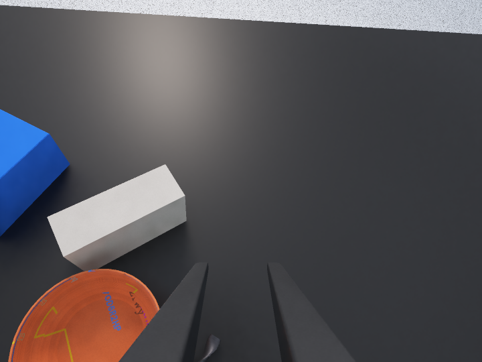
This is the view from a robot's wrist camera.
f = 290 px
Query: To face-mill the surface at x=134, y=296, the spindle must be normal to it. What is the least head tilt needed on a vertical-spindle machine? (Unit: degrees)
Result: 50°
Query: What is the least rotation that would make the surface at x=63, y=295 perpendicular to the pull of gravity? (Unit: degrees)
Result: 63°
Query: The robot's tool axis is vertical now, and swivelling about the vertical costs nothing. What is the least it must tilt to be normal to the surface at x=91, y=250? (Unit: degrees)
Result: 90°
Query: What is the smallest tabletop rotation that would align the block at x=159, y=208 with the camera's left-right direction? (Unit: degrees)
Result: 34°
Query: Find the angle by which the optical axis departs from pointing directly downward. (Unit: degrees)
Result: 30°
